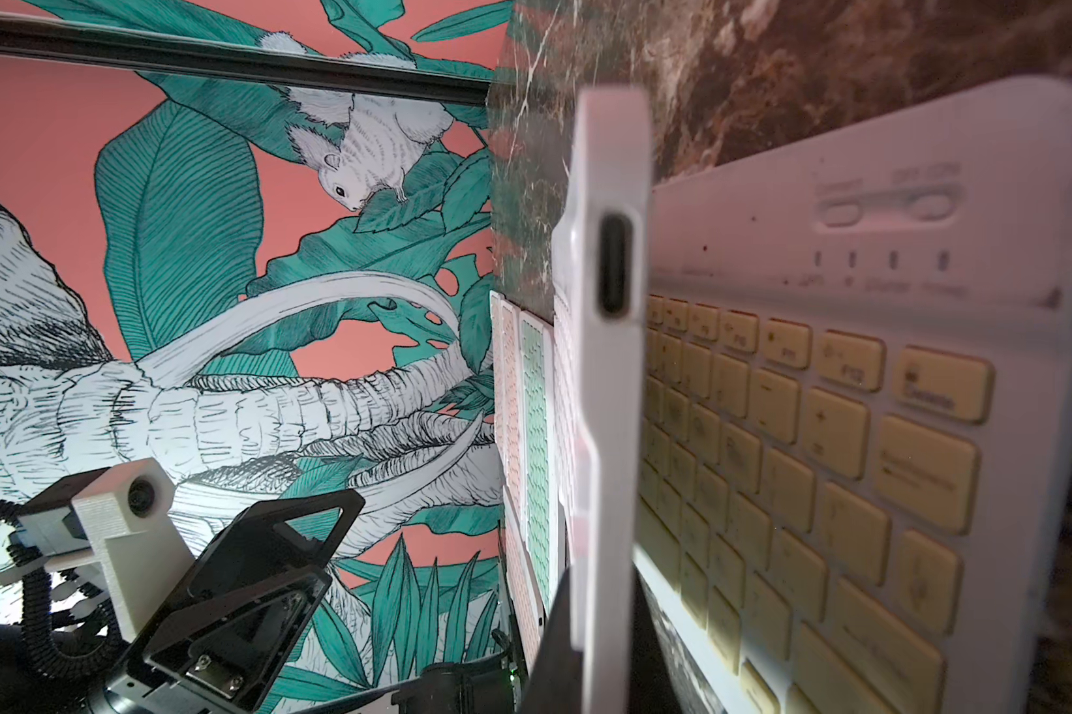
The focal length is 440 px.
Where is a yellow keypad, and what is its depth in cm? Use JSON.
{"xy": [928, 462], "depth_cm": 7.2}
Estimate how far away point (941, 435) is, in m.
0.07
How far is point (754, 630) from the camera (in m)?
0.12
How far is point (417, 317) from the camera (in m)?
0.74
